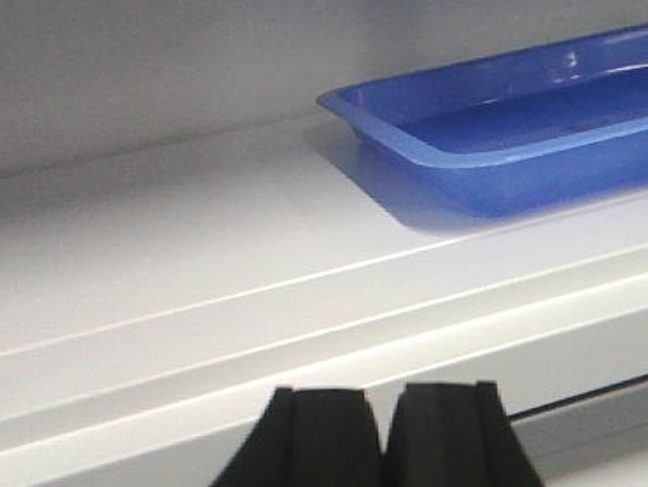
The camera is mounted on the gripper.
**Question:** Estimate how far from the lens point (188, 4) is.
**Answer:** 65.1 centimetres

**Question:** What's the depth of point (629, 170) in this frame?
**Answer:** 35.9 centimetres

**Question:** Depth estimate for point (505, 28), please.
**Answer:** 70.8 centimetres

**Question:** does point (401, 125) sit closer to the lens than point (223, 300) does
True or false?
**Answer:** false

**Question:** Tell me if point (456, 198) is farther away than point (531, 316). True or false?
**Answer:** true

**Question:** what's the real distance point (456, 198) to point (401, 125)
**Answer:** 20.7 centimetres

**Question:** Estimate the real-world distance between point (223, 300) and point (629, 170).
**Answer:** 17.7 centimetres

